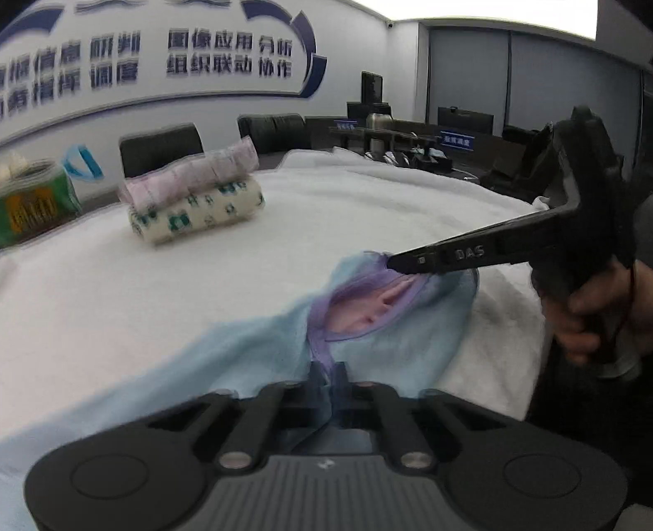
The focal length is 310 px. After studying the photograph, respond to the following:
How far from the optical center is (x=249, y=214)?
440 millimetres

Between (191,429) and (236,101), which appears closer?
(191,429)

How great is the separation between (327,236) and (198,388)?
0.855ft

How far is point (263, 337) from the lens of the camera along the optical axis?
168 mm

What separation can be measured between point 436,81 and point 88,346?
461.9 cm

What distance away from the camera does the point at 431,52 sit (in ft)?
11.186

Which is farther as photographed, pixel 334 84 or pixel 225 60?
pixel 334 84

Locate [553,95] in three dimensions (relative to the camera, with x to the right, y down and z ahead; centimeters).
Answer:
(278.9, -222.6, 262.0)

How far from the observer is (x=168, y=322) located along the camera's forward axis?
0.210 m

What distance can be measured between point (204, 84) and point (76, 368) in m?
2.818

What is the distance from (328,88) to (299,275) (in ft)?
11.769

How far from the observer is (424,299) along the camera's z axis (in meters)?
0.209

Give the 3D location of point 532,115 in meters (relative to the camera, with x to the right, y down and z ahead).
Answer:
(2.563, -1.975, 2.907)

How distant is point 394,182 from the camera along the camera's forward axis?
66.1 centimetres

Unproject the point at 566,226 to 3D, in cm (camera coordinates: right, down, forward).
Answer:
(12.8, -2.5, 12.8)

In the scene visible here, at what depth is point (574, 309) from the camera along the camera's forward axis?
0.462ft

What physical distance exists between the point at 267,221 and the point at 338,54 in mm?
3644

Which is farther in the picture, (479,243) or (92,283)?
(92,283)

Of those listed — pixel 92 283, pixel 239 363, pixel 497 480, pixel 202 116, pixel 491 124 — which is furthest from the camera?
pixel 202 116

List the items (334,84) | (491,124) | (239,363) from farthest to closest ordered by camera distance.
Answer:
(334,84)
(491,124)
(239,363)

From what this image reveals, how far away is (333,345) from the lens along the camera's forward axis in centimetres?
16.9

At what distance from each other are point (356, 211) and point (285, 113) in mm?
2958

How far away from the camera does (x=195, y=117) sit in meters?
2.309
